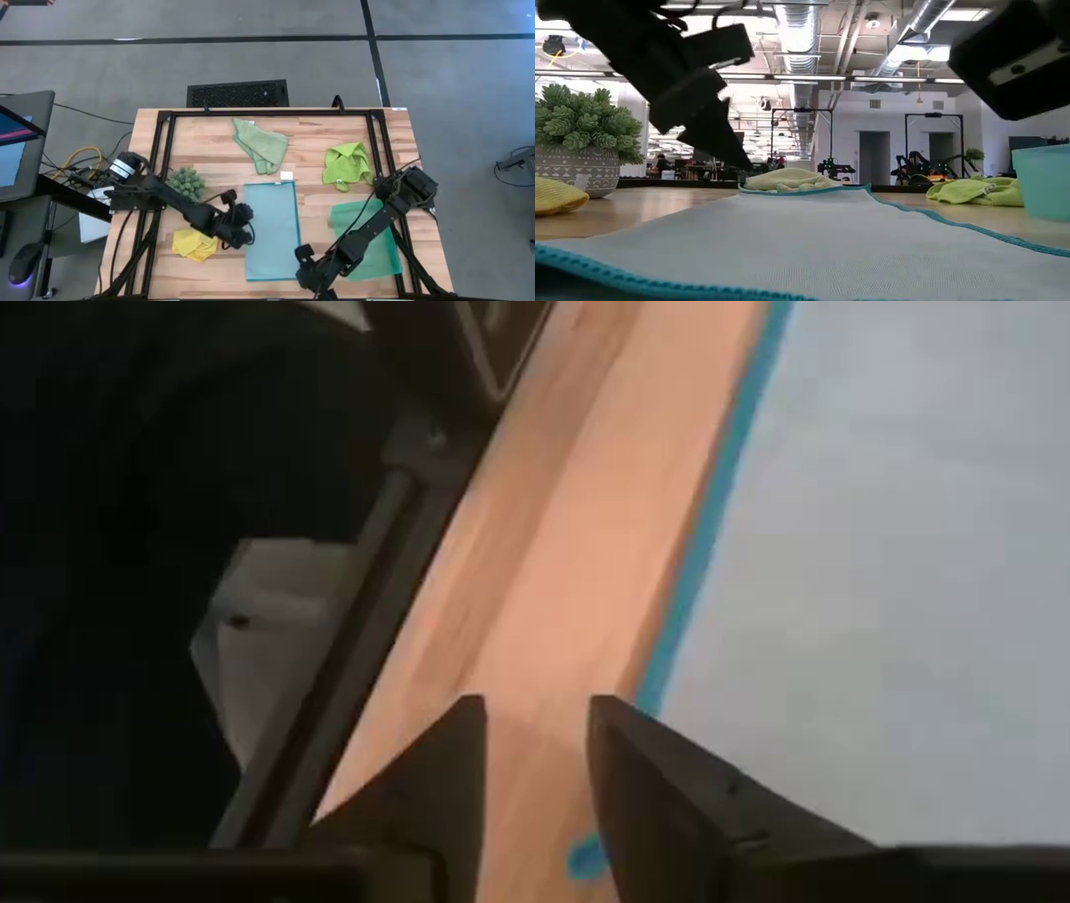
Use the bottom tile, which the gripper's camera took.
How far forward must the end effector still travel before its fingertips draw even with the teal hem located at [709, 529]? 56 millimeters.
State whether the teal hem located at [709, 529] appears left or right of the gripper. Right.
